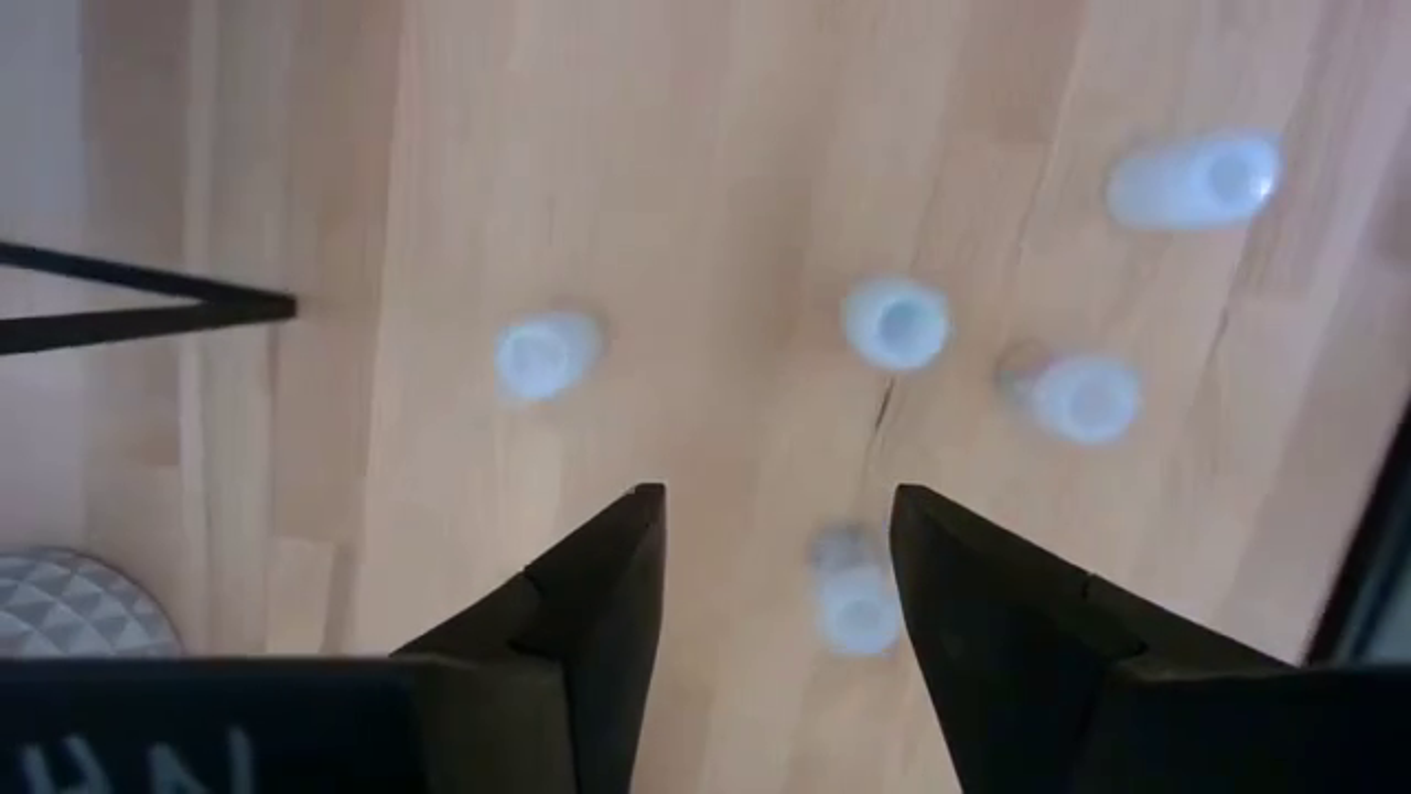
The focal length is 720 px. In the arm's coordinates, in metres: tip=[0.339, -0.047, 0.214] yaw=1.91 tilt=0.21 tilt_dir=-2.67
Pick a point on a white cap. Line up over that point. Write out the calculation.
White cap: at (552, 342)
Going straight down, the gripper lands at: (750, 378)
Offset right in the picture ≈ -0.076 m
Offset up in the picture ≈ 0.019 m
Picture right, in the arm's axes = (cos(yaw), sin(yaw)) = (cos(1.91), sin(1.91)) = (-0.333, 0.943)
Picture up, in the arm's axes = (-sin(yaw), cos(yaw)) = (-0.943, -0.333)
Move = offset right × picture right + offset up × picture up = -0.076 × (-0.333, 0.943) + 0.019 × (-0.943, -0.333) = (0.007, -0.078) m
Target = tip + move = (0.339, -0.047) + (0.007, -0.078) = (0.346, -0.125) m
Distance to move = √(0.007² + (-0.078)²) = 0.078 m
Lined up to begin with (within 0.02 m)? 0.078 ≥ 0.02, so no
